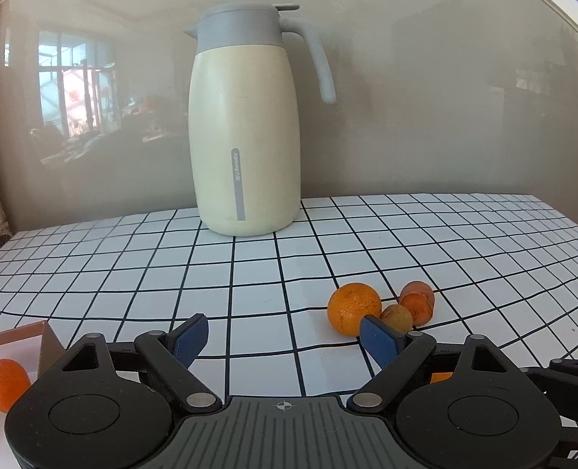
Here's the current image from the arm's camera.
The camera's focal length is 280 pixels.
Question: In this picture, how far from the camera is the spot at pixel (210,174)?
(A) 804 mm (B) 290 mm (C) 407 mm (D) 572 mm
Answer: (B) 290 mm

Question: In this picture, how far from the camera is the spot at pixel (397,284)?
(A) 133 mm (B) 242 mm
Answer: (B) 242 mm

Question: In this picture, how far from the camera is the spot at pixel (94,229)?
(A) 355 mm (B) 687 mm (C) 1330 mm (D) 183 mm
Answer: (A) 355 mm

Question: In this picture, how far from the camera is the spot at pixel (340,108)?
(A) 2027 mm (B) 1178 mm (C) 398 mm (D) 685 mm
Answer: (C) 398 mm

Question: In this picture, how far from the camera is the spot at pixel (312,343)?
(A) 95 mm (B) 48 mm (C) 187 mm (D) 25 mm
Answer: (C) 187 mm

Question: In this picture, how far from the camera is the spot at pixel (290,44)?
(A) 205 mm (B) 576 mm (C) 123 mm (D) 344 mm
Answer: (D) 344 mm

